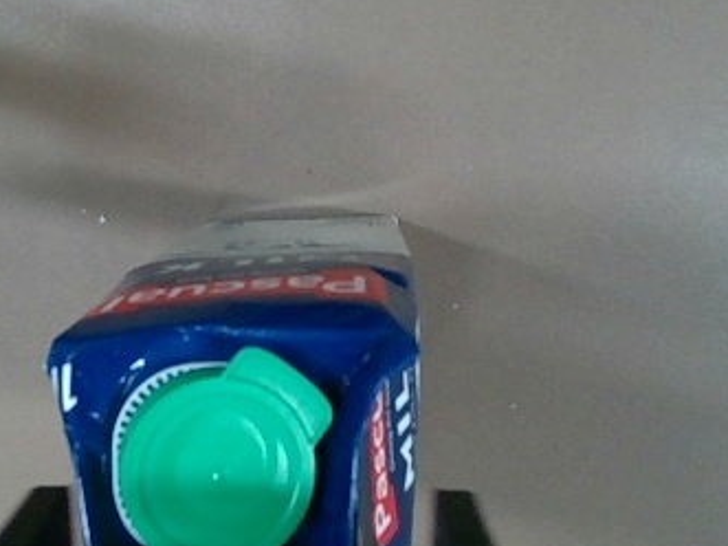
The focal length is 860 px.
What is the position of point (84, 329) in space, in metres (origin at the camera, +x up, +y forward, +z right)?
(-0.009, 0.136, -0.045)

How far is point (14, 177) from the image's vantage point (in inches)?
12.20

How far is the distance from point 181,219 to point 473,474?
0.147m

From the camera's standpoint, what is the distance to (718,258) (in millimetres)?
322

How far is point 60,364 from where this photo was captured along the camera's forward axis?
130 millimetres

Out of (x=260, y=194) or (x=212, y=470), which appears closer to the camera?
(x=212, y=470)

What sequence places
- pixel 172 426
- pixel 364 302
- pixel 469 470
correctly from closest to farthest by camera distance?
pixel 172 426 → pixel 364 302 → pixel 469 470

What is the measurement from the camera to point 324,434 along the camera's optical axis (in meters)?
0.128

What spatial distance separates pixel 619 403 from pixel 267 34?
0.623 feet

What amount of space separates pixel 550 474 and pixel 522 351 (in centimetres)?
4.9

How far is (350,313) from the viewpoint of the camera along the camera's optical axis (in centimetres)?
13.6

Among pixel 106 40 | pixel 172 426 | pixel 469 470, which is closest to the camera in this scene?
pixel 172 426

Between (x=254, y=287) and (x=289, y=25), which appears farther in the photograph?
(x=289, y=25)

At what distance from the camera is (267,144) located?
31.1 cm

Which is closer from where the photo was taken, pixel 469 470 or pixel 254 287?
pixel 254 287

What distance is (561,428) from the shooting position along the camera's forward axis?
33.0 centimetres

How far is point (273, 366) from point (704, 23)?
0.815 feet

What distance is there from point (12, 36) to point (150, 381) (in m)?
0.224

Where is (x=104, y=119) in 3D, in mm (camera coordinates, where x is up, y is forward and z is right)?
(57, 307, -96)

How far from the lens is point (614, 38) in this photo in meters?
0.308

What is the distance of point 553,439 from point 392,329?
214 mm

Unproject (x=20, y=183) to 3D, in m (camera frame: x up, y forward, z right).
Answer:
(0.033, 0.310, -0.129)

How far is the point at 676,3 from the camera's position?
1.007ft
